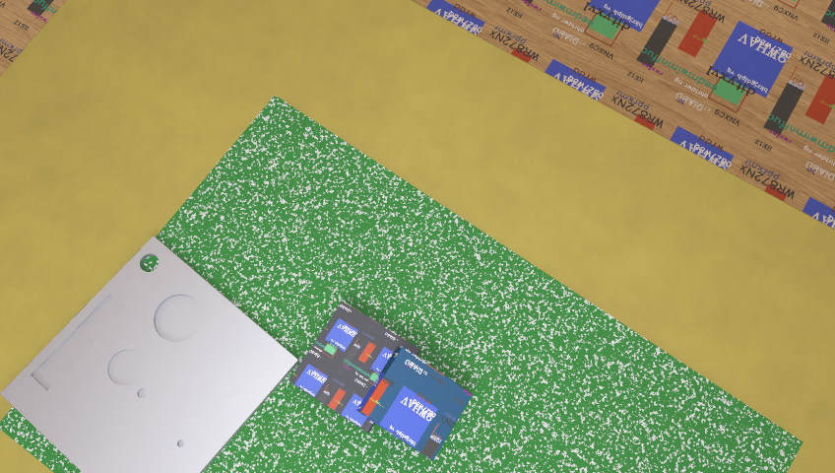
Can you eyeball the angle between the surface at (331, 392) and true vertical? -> 90 degrees
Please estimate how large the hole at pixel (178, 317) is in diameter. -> 49 mm
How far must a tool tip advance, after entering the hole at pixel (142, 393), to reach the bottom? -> 4 mm
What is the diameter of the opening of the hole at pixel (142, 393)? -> 9 mm
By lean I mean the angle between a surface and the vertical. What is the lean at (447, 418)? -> 72 degrees
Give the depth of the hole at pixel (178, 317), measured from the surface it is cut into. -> 6 mm
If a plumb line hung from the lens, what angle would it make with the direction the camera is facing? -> 18 degrees
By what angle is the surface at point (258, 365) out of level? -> 0 degrees
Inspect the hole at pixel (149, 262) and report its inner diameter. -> 20 mm
